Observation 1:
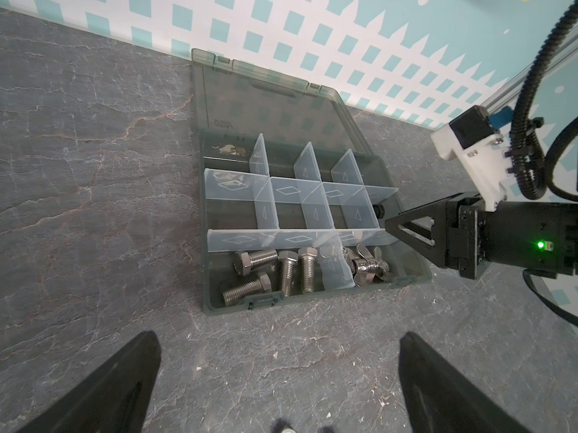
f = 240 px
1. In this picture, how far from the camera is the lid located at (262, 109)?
Relative to the camera, the lid located at (262, 109) sits at a depth of 415 mm.
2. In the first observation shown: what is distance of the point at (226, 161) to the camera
Along the camera's viewing axis, the point at (226, 161) is 328 mm out.
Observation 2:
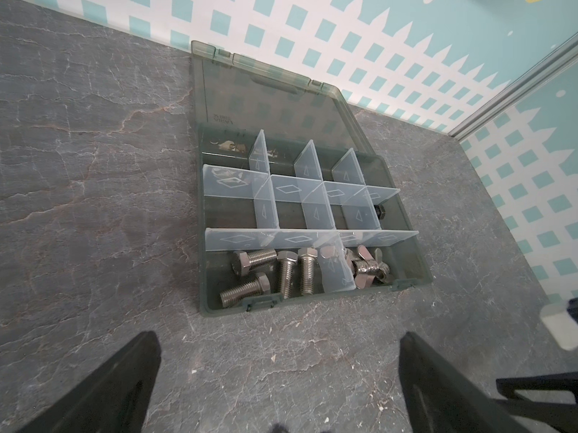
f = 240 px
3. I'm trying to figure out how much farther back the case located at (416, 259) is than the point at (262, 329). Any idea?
In this image, the case located at (416, 259) is behind the point at (262, 329) by roughly 96 mm.
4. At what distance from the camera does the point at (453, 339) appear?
Relative to the camera, the point at (453, 339) sits at a depth of 374 mm.
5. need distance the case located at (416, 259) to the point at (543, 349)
A string stretched from the case located at (416, 259) to the point at (543, 349) would measure 337 mm.
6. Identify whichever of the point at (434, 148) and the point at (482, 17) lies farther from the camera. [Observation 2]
Given the point at (434, 148) and the point at (482, 17), the farther one from the lens is the point at (434, 148).
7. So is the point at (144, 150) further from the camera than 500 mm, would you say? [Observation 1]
no
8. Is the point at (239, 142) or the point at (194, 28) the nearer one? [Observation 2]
Comparing how far the point at (239, 142) and the point at (194, 28) are from the camera, the nearer is the point at (239, 142).
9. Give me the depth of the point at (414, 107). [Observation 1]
The camera sees the point at (414, 107) at a depth of 654 mm.
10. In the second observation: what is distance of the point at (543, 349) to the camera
The camera is separated from the point at (543, 349) by 462 mm.
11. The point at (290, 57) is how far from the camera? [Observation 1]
The camera sees the point at (290, 57) at a depth of 470 mm.
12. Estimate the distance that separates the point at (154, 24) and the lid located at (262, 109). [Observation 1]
The estimated distance from the lid located at (262, 109) to the point at (154, 24) is 214 mm.
